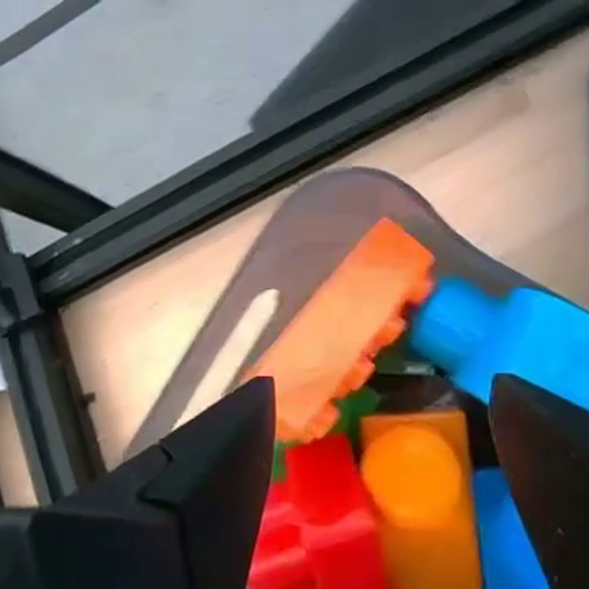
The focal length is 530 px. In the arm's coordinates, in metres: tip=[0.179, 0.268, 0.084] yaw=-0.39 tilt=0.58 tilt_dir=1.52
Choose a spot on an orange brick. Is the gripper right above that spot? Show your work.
Orange brick: pixel (350, 319)
Where the gripper would land: (401, 396)
Error right in the picture ≈ -0.010 m
Error up in the picture ≈ 0.020 m
Picture right, in the arm's axes = (cos(yaw), sin(yaw)) = (cos(-0.39), sin(-0.39)) = (0.925, -0.380)
Picture up, in the arm's axes = (-sin(yaw), cos(yaw)) = (0.380, 0.925)
Move = error right · picture right + error up · picture up = -0.010 · (0.925, -0.380) + 0.020 · (0.380, 0.925) = (-0.002, 0.022) m
Target = tip + move = (0.179, 0.268) + (-0.002, 0.022) = (0.177, 0.290) m
Length of the move = √((-0.002)² + 0.022²) = 0.022 m
Lined up (within 0.02 m)? 0.022 ≥ 0.02, so no
